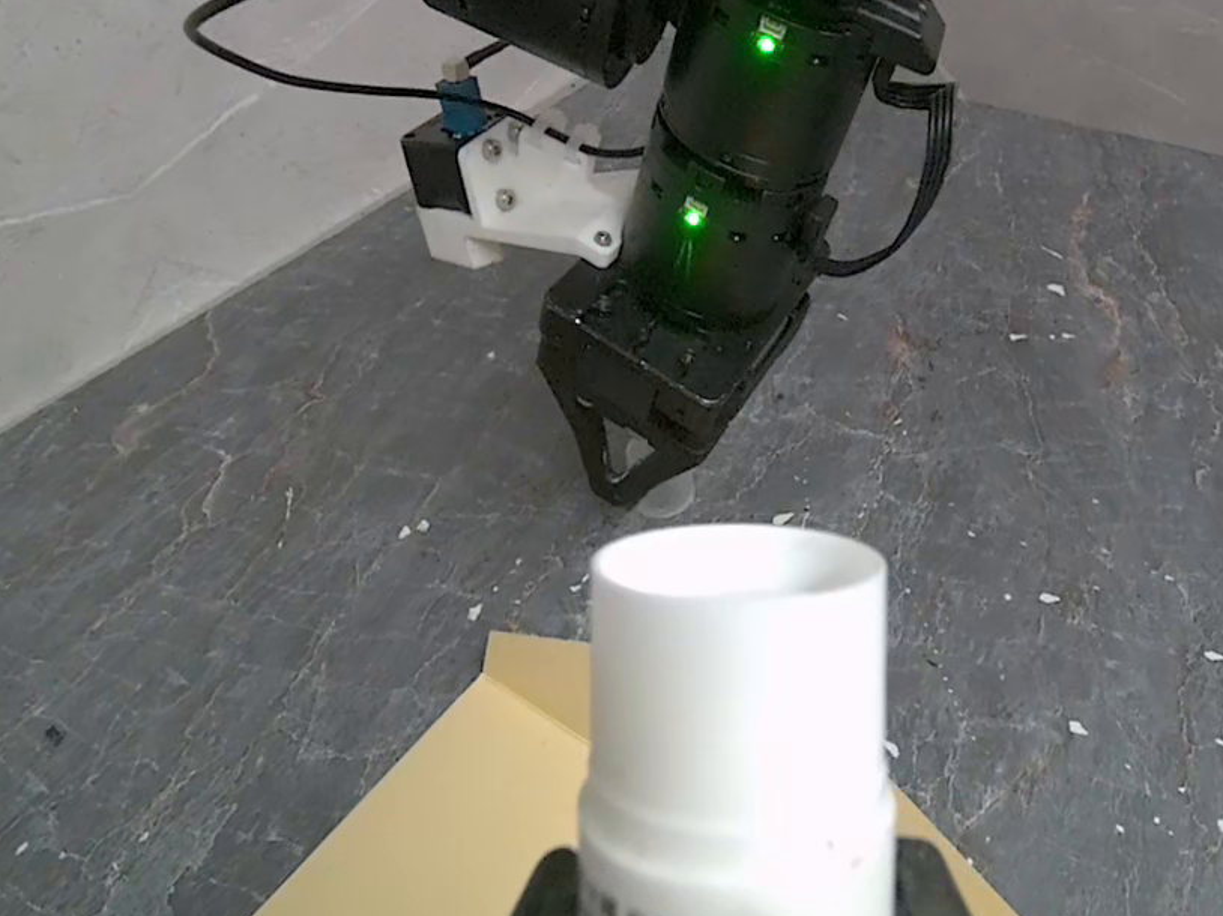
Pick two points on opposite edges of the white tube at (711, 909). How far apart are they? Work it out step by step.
True size ~ 2.2 cm
Opposite edges: (583, 909), (891, 909)
Size in pixels = 891 - 583 = 308 px
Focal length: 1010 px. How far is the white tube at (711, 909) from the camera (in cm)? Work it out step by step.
Depth = focal length * true size / size in pixels = 1010 * 2.2 / 308 = 7.2 cm
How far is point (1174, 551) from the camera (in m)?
0.384
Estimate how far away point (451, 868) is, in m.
0.301
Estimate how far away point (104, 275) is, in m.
0.518
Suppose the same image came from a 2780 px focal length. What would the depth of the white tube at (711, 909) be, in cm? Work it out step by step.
Depth = focal length * true size / size in pixels = 2780 * 2.2 / 308 = 19.9 cm
